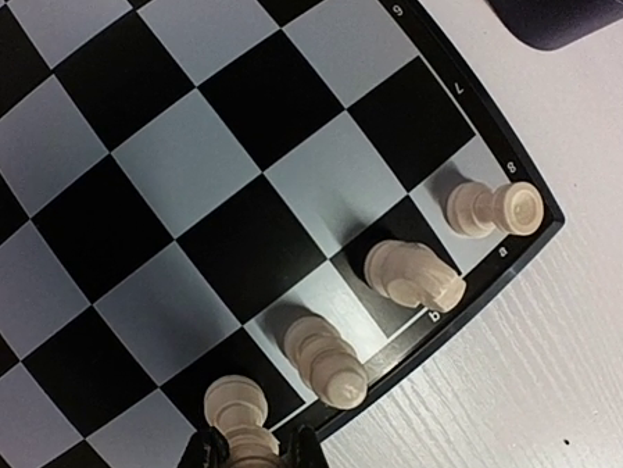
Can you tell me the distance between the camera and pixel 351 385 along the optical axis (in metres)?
0.098

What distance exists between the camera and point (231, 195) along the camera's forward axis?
0.434 feet

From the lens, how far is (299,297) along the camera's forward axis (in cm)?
13.7

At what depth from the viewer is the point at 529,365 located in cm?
17.1

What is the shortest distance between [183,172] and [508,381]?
142mm

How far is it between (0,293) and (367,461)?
137 millimetres

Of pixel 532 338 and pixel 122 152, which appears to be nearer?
pixel 122 152

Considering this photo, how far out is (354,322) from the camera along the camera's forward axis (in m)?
0.141

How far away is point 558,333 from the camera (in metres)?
0.173

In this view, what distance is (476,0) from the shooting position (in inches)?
6.34

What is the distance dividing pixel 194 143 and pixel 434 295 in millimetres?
77

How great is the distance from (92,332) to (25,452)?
0.169 ft

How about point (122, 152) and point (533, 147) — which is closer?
point (122, 152)

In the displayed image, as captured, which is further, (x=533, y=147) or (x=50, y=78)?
(x=533, y=147)

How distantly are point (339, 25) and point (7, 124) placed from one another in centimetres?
10.7

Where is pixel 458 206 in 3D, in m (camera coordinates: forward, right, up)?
(0.140, 0.045, 0.008)

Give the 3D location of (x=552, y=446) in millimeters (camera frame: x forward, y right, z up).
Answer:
(176, 108, -93)

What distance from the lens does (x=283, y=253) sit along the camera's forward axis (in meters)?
0.136

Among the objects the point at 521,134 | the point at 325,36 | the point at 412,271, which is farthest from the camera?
the point at 521,134

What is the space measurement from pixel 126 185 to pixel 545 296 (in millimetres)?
157

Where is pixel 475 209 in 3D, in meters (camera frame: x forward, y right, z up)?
(0.134, 0.048, 0.007)

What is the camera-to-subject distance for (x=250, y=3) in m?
0.131

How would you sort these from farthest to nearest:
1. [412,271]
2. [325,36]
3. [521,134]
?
[521,134], [325,36], [412,271]
